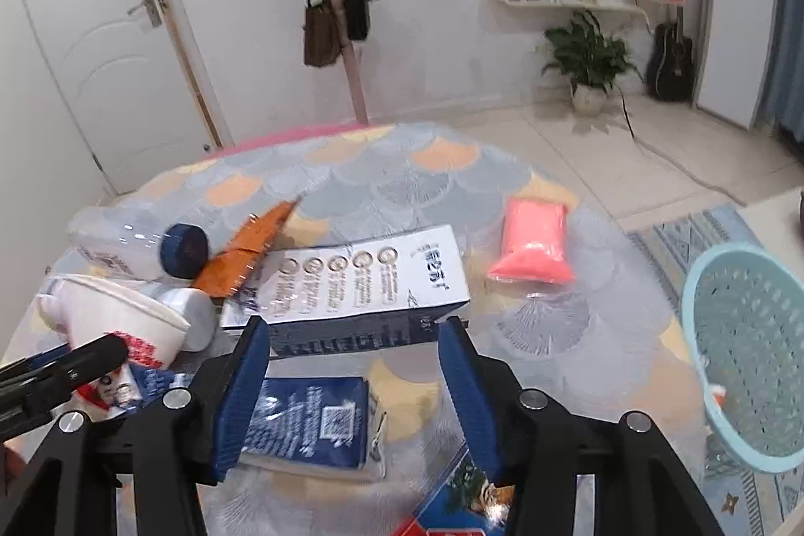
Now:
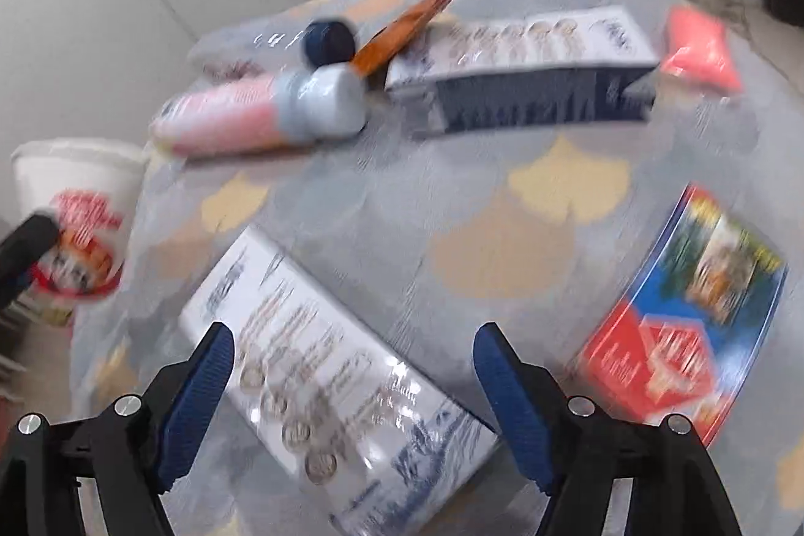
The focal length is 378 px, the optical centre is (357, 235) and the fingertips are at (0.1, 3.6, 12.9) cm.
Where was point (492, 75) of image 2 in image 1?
[309, 320]
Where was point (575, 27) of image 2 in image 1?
[396, 257]
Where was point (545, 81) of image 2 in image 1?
[358, 321]
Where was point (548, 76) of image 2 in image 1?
[360, 319]
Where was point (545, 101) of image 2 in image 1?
[361, 334]
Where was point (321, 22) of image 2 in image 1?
[179, 226]
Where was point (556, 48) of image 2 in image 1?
[372, 286]
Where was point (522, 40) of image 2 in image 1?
[344, 274]
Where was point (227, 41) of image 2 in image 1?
[102, 222]
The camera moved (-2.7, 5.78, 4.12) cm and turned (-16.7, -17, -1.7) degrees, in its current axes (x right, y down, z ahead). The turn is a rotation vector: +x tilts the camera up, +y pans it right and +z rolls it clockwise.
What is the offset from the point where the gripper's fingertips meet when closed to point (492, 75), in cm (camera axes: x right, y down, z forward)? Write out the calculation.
In image 1: (309, 320)
Lens distortion: too large to triangulate
Depth ≈ 14.7 cm
Right of the camera ≈ 5.9 cm
Down from the camera ≈ -7.0 cm
From the fingertips = (right, down, depth) − fingertips = (5.9, -7.0, 14.7) − (0.1, 3.6, 12.9) = (5.8, -10.6, 1.8) cm
Would the fingertips close on that exact spot? no
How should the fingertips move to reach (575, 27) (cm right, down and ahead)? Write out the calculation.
In image 1: (396, 257)
Lens distortion: too large to triangulate
Depth ≈ 14.2 cm
Right of the camera ≈ 10.7 cm
Down from the camera ≈ -10.2 cm
From the fingertips = (right, down, depth) − fingertips = (10.7, -10.2, 14.2) − (0.1, 3.6, 12.9) = (10.6, -13.8, 1.3) cm
Would the fingertips close on that exact spot? no
